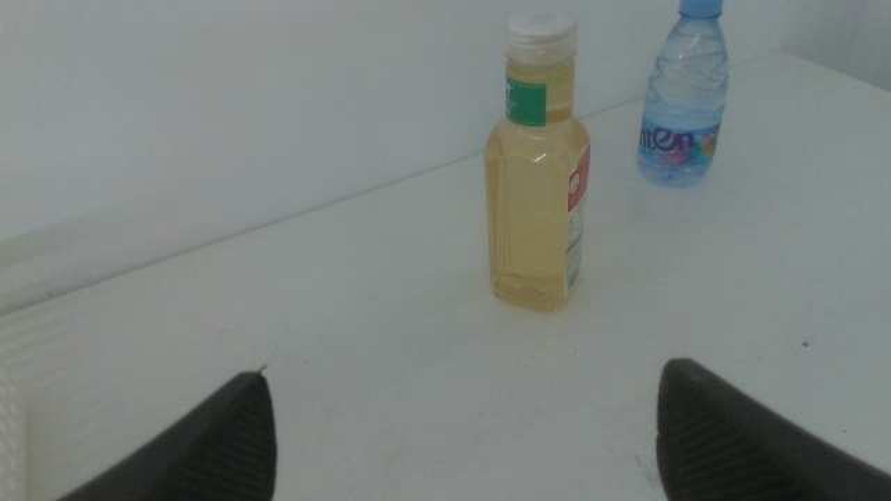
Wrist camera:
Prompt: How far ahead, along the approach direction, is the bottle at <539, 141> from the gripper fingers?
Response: Approx. 0.269m.

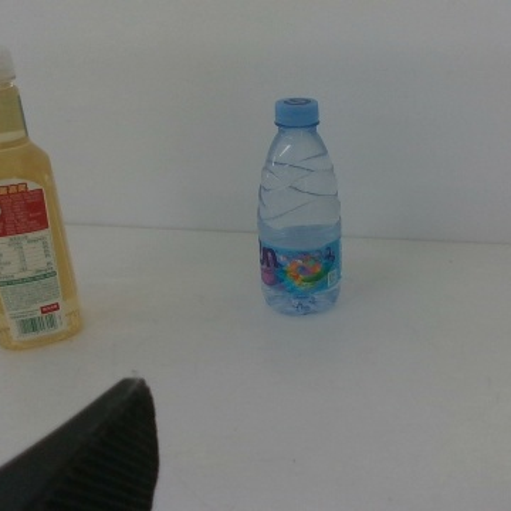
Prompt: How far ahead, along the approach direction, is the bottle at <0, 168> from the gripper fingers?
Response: Approx. 0.301m.

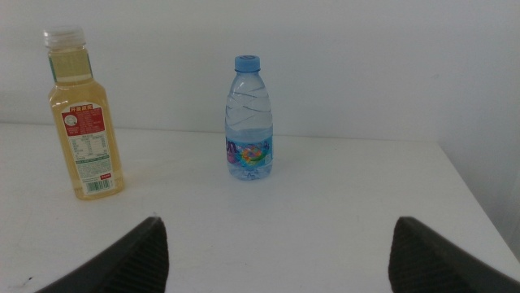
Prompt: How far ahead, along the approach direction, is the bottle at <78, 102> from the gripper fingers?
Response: Approx. 0.299m.

